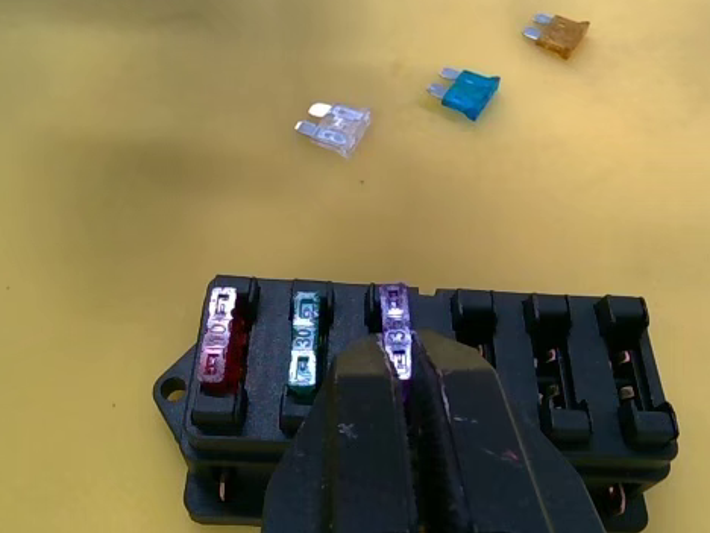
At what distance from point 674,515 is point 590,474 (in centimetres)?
3.2

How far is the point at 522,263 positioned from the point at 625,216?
3.6 centimetres

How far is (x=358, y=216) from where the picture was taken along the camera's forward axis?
0.162 metres

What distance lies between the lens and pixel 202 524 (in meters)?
0.119

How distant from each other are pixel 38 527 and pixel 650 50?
0.227 meters

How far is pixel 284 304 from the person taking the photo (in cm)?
12.6

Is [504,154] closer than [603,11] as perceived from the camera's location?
Yes

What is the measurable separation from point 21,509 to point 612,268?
15.0 centimetres

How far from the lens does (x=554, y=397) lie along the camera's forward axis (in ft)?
0.387

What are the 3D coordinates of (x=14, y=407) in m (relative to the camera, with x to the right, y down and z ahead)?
(-0.075, 0.031, 0.128)

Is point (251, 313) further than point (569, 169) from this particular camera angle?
No

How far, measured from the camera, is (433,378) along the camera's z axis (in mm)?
80

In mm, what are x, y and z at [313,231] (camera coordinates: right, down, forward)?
(-11, -9, 158)

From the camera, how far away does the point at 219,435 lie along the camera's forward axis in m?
0.106

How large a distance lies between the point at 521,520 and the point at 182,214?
0.402ft

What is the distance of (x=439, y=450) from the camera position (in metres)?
0.068

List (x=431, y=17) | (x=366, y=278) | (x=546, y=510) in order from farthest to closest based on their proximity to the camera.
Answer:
(x=431, y=17) > (x=366, y=278) > (x=546, y=510)

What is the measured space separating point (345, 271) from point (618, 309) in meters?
0.064

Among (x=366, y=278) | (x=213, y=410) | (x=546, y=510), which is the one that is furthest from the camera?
(x=366, y=278)

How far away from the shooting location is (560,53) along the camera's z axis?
0.666 feet

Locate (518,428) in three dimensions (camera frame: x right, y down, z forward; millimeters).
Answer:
(19, 19, 68)

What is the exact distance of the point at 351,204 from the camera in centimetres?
16.4

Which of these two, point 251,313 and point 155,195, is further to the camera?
point 155,195
